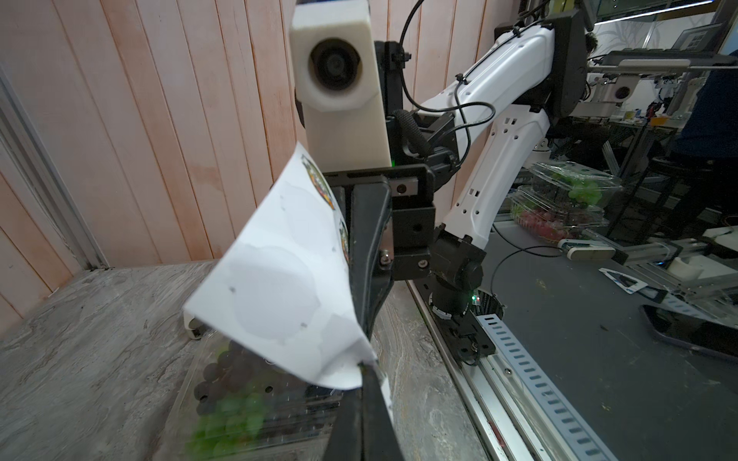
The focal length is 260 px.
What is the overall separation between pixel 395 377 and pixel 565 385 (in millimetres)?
236

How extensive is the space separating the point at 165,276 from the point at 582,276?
897 mm

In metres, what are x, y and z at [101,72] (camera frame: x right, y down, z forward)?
(-0.492, -0.290, 0.487)

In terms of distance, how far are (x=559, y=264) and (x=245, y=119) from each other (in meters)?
0.763

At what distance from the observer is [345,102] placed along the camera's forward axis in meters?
0.117

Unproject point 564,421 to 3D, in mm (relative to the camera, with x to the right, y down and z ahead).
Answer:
(251, 215, 320)

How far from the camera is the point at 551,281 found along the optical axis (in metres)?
0.541

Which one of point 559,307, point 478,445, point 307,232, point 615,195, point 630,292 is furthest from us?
point 615,195

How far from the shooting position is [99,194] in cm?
57.1

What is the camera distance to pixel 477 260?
401 millimetres

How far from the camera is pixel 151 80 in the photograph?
0.507 m

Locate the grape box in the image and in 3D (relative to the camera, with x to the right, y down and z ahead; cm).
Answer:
(228, 403), at (-14.2, 16.7, 27.3)

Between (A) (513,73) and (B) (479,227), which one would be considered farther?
(B) (479,227)

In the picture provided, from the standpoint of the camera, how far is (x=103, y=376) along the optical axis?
37.1cm

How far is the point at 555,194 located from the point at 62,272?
1141 mm

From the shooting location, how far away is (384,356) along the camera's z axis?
1.305 feet

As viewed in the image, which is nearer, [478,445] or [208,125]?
[478,445]

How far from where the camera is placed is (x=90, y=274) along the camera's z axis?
0.564 meters

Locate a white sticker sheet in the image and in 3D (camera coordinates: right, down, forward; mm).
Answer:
[280,279], at (-19, 10, 61)
